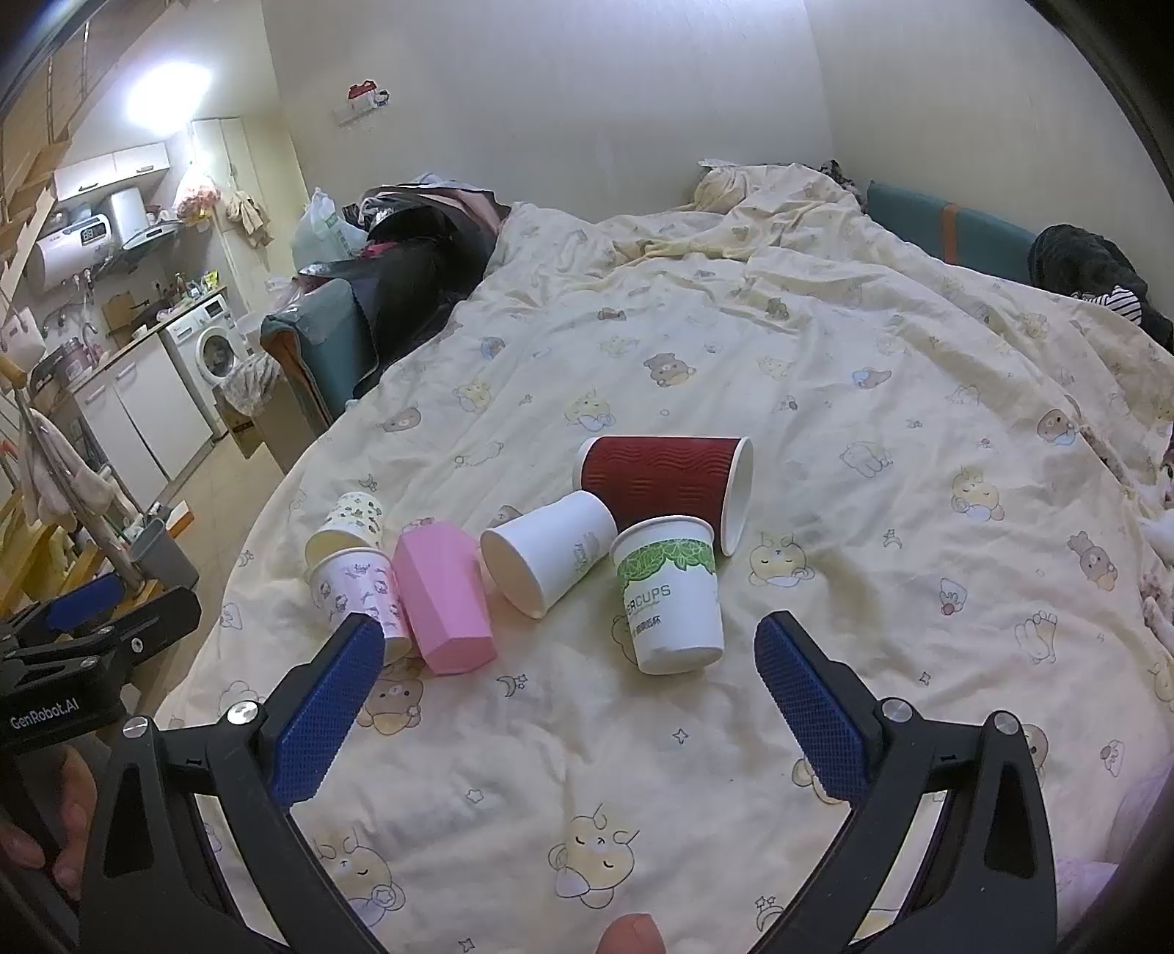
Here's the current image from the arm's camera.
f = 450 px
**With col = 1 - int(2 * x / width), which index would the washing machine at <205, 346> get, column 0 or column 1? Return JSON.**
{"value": "column 1"}

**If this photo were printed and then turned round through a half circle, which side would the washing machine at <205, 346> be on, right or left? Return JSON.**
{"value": "right"}

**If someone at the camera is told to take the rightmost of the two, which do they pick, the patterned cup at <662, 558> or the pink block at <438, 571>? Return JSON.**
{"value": "the patterned cup"}

